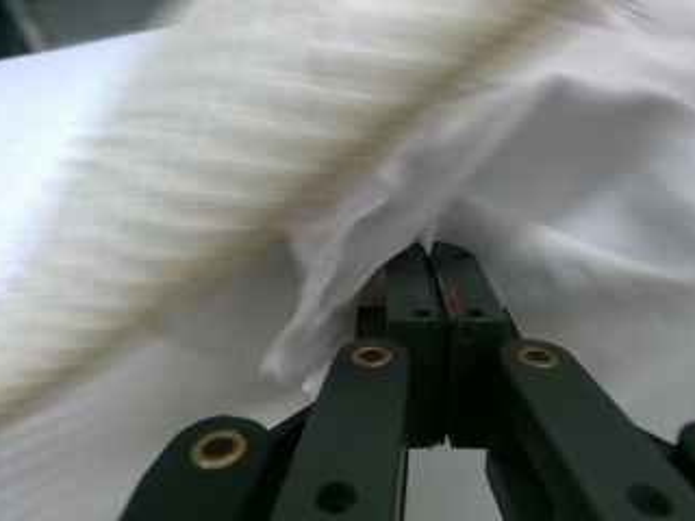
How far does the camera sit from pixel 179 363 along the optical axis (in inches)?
5.85

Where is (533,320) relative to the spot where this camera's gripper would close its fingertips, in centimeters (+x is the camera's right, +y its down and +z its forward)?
(3.6, 1.0, 2.0)

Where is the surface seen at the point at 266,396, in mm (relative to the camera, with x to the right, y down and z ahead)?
(-23, 38, 135)

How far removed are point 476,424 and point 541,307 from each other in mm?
61

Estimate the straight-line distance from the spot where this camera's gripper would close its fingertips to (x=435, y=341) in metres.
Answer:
0.034

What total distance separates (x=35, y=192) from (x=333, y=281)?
183 mm

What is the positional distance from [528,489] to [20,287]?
18.3 cm

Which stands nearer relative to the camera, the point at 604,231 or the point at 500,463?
the point at 500,463

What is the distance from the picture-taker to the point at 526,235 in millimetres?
117

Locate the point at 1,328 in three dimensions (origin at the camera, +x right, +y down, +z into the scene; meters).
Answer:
(-0.113, 0.022, 0.161)

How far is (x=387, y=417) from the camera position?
6.0 cm

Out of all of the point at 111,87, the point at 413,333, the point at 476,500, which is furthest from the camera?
the point at 111,87

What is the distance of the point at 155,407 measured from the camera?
138 millimetres

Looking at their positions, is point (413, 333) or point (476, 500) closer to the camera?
point (413, 333)

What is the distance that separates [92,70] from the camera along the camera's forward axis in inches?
12.07

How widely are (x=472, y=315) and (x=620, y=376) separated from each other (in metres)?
0.085

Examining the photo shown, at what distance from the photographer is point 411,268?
10.2 cm

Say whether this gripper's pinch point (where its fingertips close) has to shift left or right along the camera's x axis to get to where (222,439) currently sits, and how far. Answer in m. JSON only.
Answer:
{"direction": "left", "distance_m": 0.033}

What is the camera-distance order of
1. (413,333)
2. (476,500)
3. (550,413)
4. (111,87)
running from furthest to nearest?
(111,87) > (476,500) > (413,333) > (550,413)

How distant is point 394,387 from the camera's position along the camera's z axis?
6.6 centimetres

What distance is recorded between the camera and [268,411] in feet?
0.413

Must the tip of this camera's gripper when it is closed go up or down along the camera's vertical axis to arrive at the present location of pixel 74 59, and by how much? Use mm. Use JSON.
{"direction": "up", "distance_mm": 139}

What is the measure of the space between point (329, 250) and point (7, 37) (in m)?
1.644

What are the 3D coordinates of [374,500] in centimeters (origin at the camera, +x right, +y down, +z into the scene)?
(0.3, 2.5, 4.8)

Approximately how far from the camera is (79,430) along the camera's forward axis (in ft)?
0.440

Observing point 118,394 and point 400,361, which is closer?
point 400,361
